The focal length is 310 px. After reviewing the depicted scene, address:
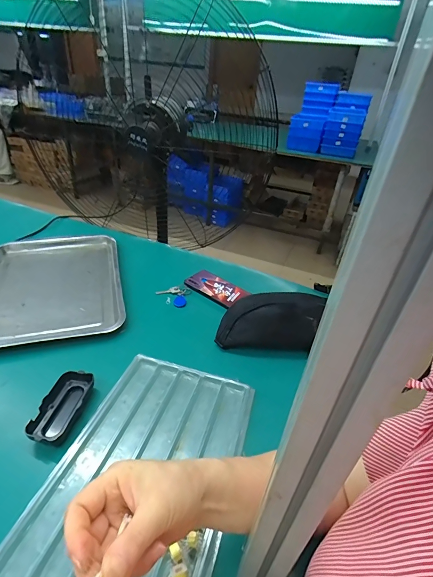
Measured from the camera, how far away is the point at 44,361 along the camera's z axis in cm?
57.6

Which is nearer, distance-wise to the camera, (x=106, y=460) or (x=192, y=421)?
(x=106, y=460)

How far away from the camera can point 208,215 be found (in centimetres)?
288.6

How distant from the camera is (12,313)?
0.620 metres

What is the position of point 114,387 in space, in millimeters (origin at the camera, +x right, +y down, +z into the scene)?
(-164, 161, 508)

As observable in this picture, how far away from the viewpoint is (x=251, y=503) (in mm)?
280

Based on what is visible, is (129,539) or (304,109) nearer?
(129,539)

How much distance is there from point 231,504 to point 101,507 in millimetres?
109

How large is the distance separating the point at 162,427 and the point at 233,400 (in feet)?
0.376

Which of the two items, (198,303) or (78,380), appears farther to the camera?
(198,303)

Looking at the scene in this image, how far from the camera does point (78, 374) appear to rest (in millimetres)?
490

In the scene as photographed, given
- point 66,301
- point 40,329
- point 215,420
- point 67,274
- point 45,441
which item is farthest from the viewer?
point 67,274

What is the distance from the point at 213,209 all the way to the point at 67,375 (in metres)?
2.493

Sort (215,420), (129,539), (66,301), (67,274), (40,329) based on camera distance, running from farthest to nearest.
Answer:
1. (67,274)
2. (66,301)
3. (40,329)
4. (215,420)
5. (129,539)

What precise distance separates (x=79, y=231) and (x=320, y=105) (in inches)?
84.78

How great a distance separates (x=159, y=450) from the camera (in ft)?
1.380

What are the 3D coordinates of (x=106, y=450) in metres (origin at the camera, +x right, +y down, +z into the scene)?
(-0.148, 0.219, 0.425)

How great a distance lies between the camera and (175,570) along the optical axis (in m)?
0.306

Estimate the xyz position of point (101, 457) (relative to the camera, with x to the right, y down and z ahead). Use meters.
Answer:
(-0.152, 0.224, 0.417)

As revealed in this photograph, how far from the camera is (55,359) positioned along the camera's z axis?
583 millimetres

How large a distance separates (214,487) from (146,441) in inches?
7.73

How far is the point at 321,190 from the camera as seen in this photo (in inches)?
105.12

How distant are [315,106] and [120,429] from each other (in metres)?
2.533
